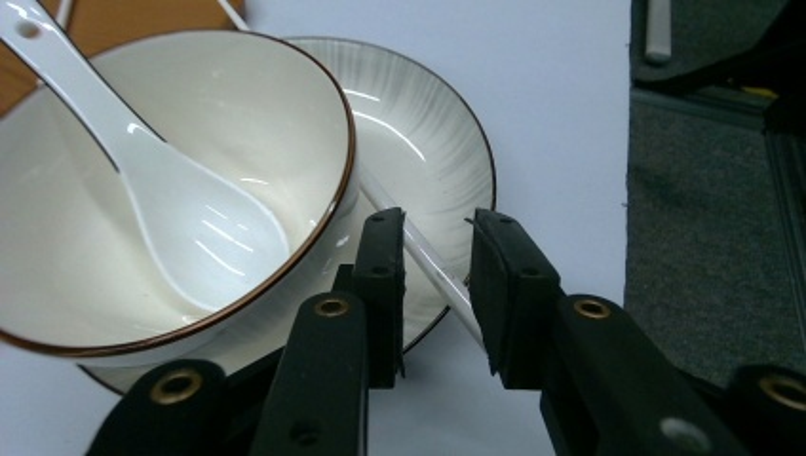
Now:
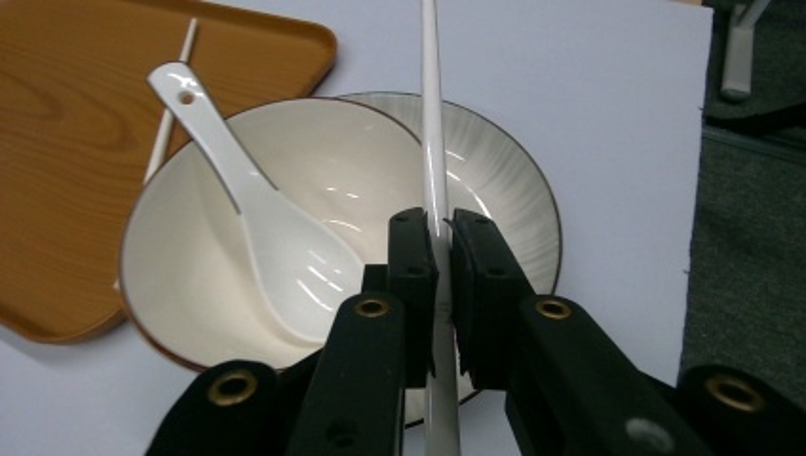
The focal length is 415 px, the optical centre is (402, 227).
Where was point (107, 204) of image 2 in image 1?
out of view
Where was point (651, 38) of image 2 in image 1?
out of view
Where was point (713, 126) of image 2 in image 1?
[641, 88]
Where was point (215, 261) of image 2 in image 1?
[101, 234]
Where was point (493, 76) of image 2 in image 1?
[418, 23]
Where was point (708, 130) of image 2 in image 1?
[636, 92]
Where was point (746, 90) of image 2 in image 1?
[667, 53]
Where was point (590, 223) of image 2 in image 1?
[526, 164]
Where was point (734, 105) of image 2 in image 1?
[658, 68]
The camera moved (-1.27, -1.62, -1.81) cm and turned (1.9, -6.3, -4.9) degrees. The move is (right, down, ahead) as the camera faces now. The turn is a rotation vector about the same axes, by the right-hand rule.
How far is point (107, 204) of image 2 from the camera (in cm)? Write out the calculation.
In image 1: out of view, so can't triangulate
Depth ~ 24.4 cm
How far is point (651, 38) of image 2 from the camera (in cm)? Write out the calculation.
In image 1: out of view, so can't triangulate
Depth ~ 30.1 cm
